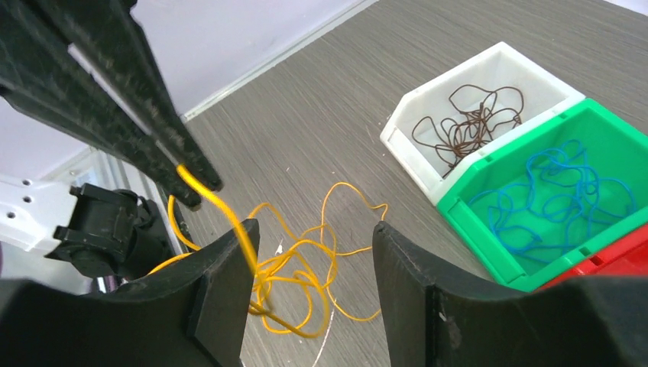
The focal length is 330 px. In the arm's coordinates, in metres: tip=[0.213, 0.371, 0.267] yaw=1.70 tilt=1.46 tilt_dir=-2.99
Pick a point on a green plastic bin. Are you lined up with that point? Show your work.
Green plastic bin: at (615, 143)
Spot straight below the gripper: (374, 329)
Error right in the picture ≈ 0.258 m
Error up in the picture ≈ 0.144 m
Picture right, in the arm's axes = (cos(yaw), sin(yaw)) = (cos(1.70), sin(1.70)) = (-0.129, 0.992)
Picture up, in the arm's axes = (-sin(yaw), cos(yaw)) = (-0.992, -0.129)
Move = error right · picture right + error up · picture up = 0.258 · (-0.129, 0.992) + 0.144 · (-0.992, -0.129) = (-0.176, 0.237) m
Target = tip + move = (0.213, 0.371) + (-0.176, 0.237) = (0.037, 0.608) m
Distance to move = √((-0.176)² + 0.237²) = 0.295 m
Lined up (within 0.02 m)? 0.295 ≥ 0.02, so no
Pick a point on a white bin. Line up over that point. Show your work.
White bin: at (500, 68)
Spot straight below the gripper: (374, 329)
Error right in the picture ≈ 0.191 m
Error up in the picture ≈ 0.278 m
Picture right, in the arm's axes = (cos(yaw), sin(yaw)) = (cos(1.70), sin(1.70)) = (-0.129, 0.992)
Picture up, in the arm's axes = (-sin(yaw), cos(yaw)) = (-0.992, -0.129)
Move = error right · picture right + error up · picture up = 0.191 · (-0.129, 0.992) + 0.278 · (-0.992, -0.129) = (-0.300, 0.154) m
Target = tip + move = (0.213, 0.371) + (-0.300, 0.154) = (-0.087, 0.525) m
Distance to move = √((-0.300)² + 0.154²) = 0.337 m
Lined up to begin with (within 0.02 m)? 0.337 ≥ 0.02, so no
